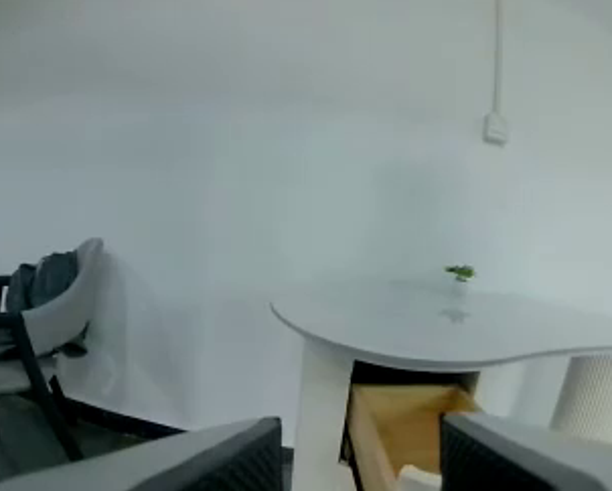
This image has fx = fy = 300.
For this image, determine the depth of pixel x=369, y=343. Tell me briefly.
Approximately 38.6cm.

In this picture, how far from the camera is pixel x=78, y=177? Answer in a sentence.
I'd estimate 98.6cm.

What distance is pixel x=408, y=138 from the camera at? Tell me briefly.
Maybe 90.6cm.

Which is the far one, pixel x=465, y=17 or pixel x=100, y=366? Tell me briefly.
Pixel x=100, y=366, I'd say.

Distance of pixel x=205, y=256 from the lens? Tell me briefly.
Maybe 96.5cm.

